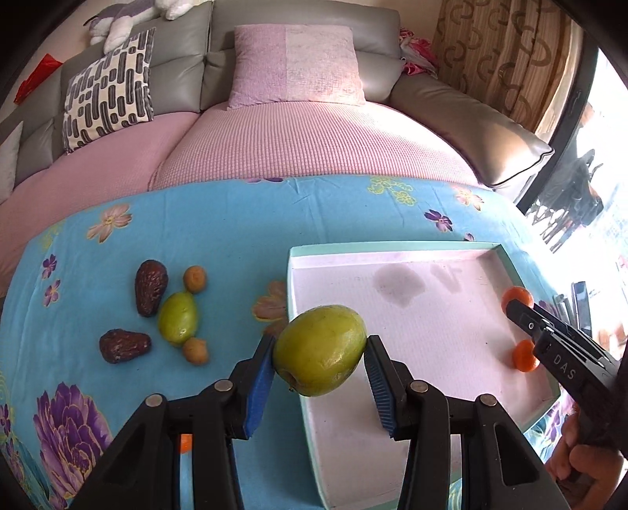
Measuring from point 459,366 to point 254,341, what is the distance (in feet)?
0.65

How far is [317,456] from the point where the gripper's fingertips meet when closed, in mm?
104

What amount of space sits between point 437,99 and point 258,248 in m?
0.80

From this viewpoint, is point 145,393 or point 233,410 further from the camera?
point 145,393

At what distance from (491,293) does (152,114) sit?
3.118 ft

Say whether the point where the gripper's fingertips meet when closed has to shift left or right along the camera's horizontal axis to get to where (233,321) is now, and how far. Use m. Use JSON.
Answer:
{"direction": "left", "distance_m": 0.077}

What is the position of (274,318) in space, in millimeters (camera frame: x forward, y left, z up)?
(215, 40, -38)

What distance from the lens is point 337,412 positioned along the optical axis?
170 mm

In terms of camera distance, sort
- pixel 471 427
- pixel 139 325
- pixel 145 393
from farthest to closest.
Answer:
1. pixel 139 325
2. pixel 145 393
3. pixel 471 427

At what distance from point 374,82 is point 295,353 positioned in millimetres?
973

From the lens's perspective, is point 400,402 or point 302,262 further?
point 302,262

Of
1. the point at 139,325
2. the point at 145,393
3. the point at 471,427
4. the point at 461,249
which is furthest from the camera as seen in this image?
the point at 461,249

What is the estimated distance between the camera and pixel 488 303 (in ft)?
0.81

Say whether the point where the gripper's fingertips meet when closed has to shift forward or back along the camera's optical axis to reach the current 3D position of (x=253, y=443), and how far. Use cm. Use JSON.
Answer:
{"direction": "forward", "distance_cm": 1.9}

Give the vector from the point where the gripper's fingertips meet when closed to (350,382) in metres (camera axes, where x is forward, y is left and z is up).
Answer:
(0.055, -0.027, -0.053)

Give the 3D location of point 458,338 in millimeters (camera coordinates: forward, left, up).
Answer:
(216, -146, -65)

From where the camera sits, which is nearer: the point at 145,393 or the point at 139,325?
the point at 145,393

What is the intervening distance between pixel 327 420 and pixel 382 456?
0.188 ft

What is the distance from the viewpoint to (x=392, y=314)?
22.5 centimetres

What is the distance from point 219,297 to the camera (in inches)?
8.64

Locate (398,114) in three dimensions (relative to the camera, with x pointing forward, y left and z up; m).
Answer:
(0.596, -0.251, 0.506)

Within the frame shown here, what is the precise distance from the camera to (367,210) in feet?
1.01

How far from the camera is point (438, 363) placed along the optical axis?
0.20 m

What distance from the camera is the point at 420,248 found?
0.830 feet

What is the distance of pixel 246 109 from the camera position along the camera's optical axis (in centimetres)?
51.2

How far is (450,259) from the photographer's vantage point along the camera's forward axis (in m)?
0.28

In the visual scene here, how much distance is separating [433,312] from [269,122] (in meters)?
0.49
